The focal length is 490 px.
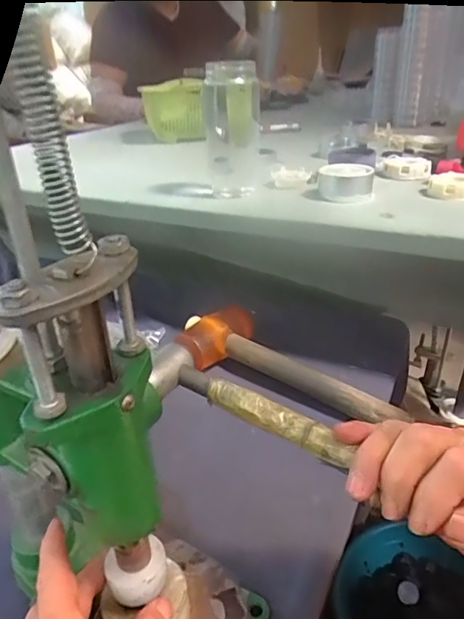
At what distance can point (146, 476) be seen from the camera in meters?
0.28

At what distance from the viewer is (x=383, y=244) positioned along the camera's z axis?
0.51 m

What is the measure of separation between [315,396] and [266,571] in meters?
0.21

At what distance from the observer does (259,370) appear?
59.2 cm

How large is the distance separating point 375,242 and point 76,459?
383mm

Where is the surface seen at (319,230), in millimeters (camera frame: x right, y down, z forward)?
(95, -86, 533)

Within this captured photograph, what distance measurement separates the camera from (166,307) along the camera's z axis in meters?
0.82

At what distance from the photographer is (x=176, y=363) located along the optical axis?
326 mm

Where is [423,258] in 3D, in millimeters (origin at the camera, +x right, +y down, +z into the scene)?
(197, -53, 506)

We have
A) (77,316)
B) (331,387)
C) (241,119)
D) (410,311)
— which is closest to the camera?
(77,316)

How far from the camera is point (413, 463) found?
0.25 metres

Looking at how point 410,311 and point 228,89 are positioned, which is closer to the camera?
point 228,89

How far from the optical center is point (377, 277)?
1.967ft

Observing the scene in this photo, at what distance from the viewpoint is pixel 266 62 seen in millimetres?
1529

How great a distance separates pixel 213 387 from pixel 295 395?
0.903 ft

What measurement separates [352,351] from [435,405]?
31.2 cm

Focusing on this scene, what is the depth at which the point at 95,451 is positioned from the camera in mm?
249

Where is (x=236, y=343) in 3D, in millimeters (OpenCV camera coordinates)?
(6, 42, 611)

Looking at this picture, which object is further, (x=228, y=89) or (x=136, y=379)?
(x=228, y=89)

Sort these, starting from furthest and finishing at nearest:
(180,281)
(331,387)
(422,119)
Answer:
(422,119) → (180,281) → (331,387)

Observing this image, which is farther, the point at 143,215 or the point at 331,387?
the point at 143,215

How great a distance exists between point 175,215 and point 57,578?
0.45 meters

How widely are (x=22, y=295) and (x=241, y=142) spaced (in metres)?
0.49
